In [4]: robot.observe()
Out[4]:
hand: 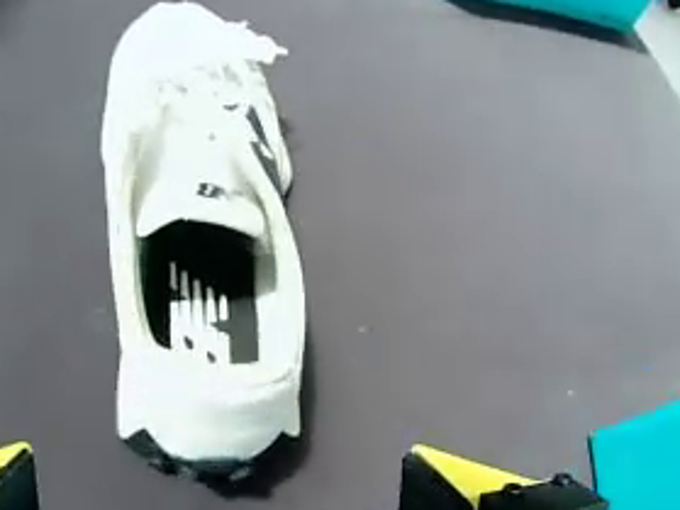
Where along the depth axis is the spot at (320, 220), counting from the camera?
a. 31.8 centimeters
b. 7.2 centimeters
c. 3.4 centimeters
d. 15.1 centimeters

a

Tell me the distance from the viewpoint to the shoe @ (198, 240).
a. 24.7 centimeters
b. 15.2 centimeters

a

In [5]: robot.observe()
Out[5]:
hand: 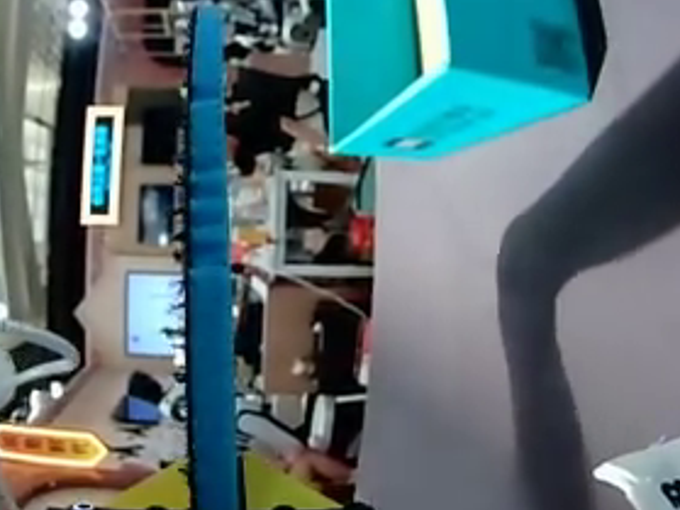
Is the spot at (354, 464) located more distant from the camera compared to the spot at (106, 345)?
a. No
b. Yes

a

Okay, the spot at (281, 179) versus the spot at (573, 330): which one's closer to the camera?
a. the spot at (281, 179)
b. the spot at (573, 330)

b

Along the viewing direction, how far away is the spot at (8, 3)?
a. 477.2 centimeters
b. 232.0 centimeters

a

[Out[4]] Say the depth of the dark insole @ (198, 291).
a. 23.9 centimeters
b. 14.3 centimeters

a

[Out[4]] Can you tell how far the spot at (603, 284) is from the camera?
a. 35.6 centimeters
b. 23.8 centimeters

a

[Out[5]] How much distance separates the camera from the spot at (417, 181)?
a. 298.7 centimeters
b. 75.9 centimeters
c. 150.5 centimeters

b

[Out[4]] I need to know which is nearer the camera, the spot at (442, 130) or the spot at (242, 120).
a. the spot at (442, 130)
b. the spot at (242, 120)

b

